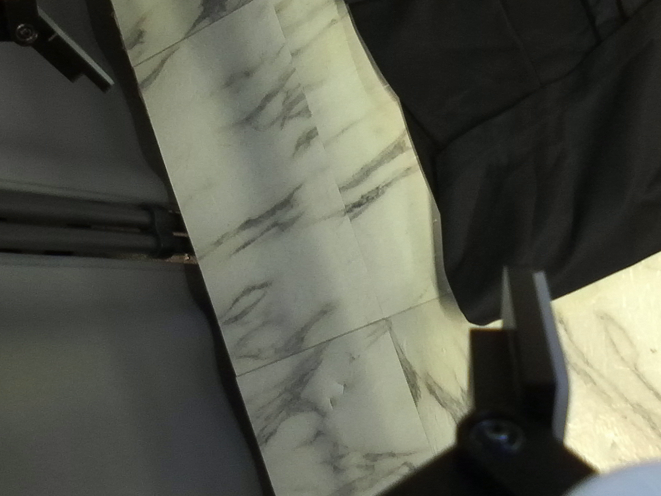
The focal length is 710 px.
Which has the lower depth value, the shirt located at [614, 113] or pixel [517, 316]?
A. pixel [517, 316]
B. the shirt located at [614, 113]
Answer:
A. pixel [517, 316]
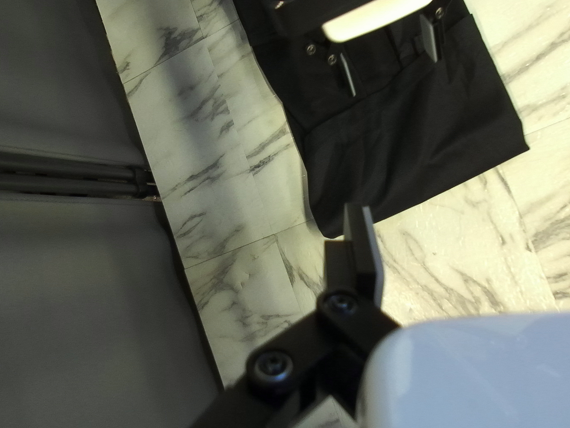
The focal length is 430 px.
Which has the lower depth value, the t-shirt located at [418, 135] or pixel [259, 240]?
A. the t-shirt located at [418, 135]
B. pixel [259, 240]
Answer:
A. the t-shirt located at [418, 135]
